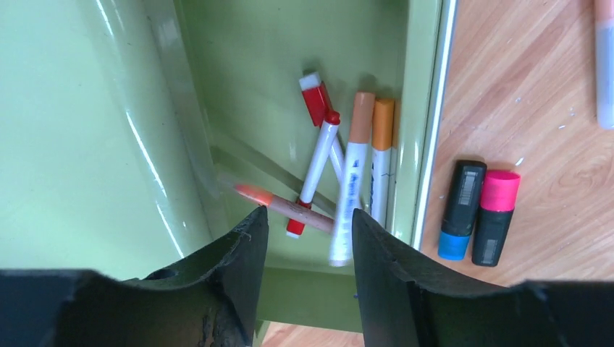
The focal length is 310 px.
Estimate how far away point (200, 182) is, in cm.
14.4
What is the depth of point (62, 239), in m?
0.149
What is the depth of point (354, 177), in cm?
20.3
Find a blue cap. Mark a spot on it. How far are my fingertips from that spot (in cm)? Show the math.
Where the fingertips would meet: pixel (309, 213), depth ≈ 14.9 cm
Blue cap: pixel (452, 243), depth ≈ 30.0 cm
Forward = object depth − fingertip depth = 30.0 − 14.9 = 15.1 cm
Right of the fingertips ≈ 13.6 cm
Down from the fingertips ≈ 4.8 cm
Total distance = √(forward² + right² + down²) = √(15.1² + 13.6² + 4.8²) = 20.9 cm
